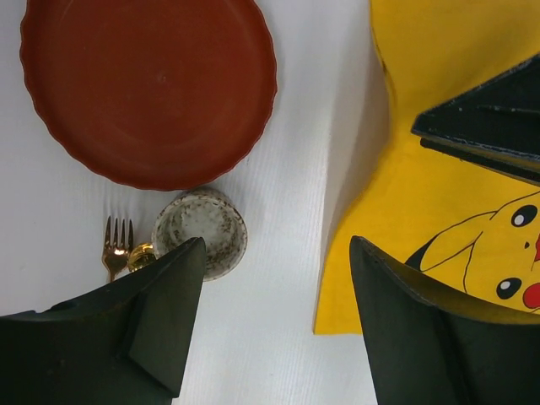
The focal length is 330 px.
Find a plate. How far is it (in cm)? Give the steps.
Location: (148, 84)
Endpoints: (30, 95), (274, 95)
Apparent size = 274 - 30 = 244 px
Real size ~ 17.7 cm
Depth = focal length * real size / apparent size = 330 * 17.7 / 244 = 23.9 cm
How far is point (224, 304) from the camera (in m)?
0.317
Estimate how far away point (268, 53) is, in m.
0.256
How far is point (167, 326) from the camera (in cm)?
10.1
